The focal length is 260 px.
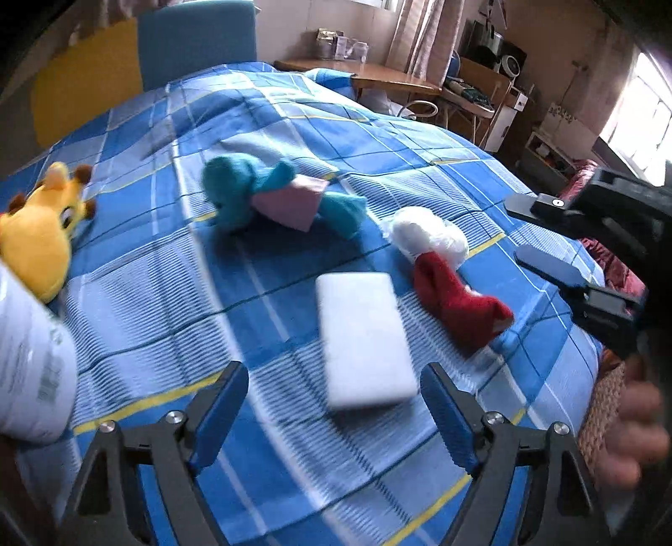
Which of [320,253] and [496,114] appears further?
[496,114]

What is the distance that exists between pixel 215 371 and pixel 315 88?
66.5 cm

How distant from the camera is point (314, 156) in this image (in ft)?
1.00

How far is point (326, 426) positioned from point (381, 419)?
0.04m

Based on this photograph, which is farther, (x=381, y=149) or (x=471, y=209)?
(x=381, y=149)

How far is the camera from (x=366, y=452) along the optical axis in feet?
0.46

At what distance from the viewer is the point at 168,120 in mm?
310

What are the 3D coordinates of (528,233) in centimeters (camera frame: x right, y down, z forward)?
(29.7, -9.1, 30.2)

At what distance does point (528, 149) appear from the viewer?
1.43 m

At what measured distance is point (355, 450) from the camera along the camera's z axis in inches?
5.50

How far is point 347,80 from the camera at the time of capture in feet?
1.89

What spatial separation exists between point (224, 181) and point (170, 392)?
0.17 metres

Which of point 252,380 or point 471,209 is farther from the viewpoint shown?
point 471,209

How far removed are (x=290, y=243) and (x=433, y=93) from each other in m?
1.05

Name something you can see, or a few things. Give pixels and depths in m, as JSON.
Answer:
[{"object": "blue plaid bed cover", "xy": [293, 139], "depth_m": 0.312}, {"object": "white foam block", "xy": [365, 340], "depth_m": 0.164}, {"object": "red sock", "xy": [457, 303], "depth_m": 0.178}]

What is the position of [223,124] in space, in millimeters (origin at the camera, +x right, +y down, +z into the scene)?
(-172, -262, 313)

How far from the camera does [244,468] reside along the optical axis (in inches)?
4.92

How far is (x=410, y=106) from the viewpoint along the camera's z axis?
2.639 ft
